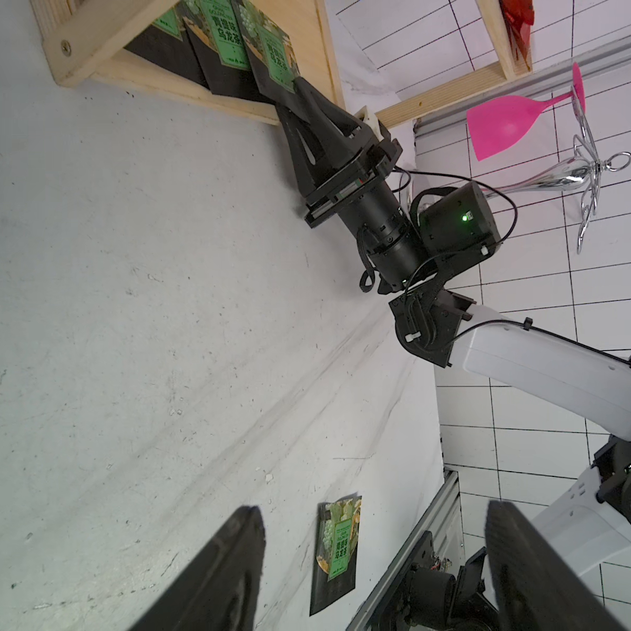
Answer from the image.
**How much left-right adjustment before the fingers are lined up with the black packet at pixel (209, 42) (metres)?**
0.112 m to the left

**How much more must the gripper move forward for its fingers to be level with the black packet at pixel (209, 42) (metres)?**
0.247 m

